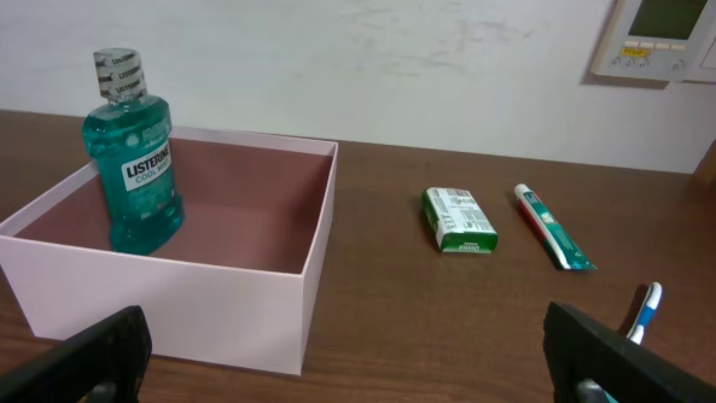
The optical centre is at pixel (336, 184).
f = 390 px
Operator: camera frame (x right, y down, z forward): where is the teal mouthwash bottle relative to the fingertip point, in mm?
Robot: (-158, -79, 199)
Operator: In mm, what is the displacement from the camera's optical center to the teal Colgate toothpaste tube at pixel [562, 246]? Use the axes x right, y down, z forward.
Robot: (231, 64, 399)
